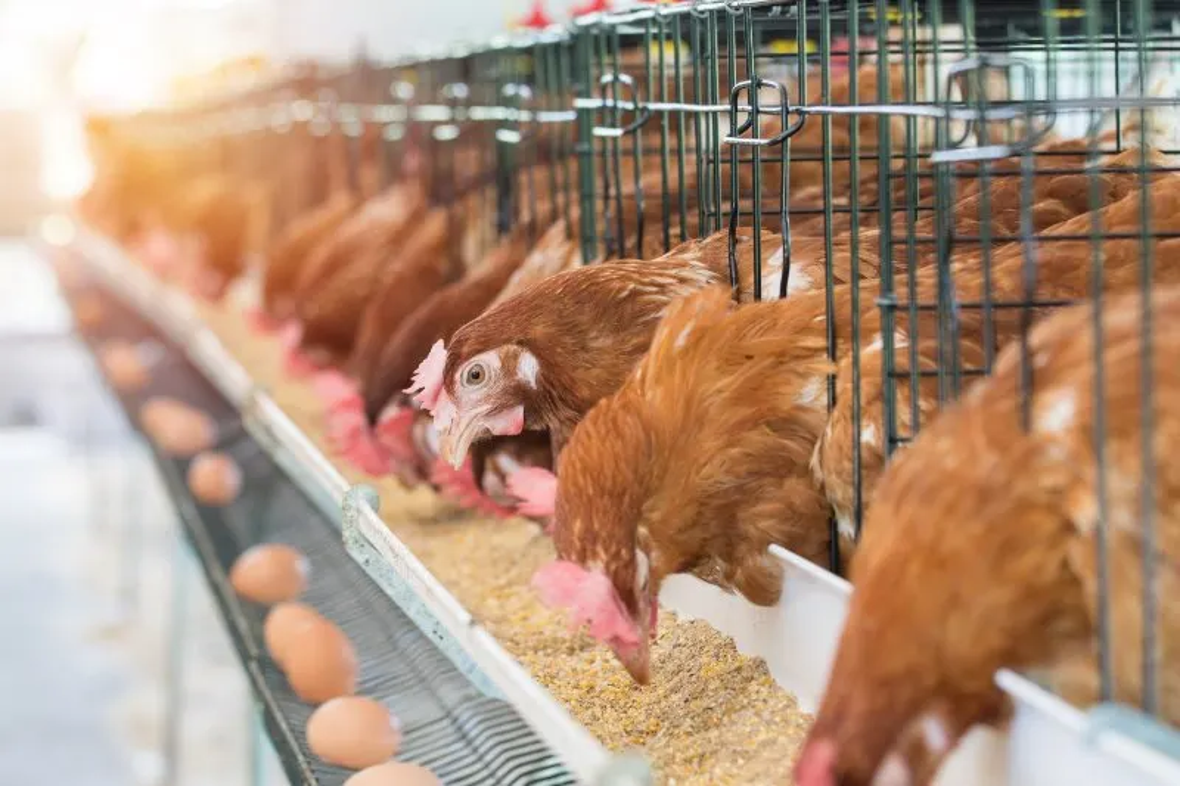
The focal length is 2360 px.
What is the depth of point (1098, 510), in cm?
98.7
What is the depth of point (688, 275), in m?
1.437
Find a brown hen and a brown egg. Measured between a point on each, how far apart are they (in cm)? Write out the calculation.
Brown hen: pixel (696, 465), depth ~ 131.0 cm
Brown egg: pixel (353, 732), depth ~ 137.3 cm
Offset in the image plane ~ 25.2 cm
Depth offset = 137.3 - 131.0 = 6.3 cm
Straight-line distance = sqrt(offset in the image plane**2 + depth offset**2) = sqrt(25.2**2 + 6.3**2) = 26.0 cm
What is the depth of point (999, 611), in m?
1.012
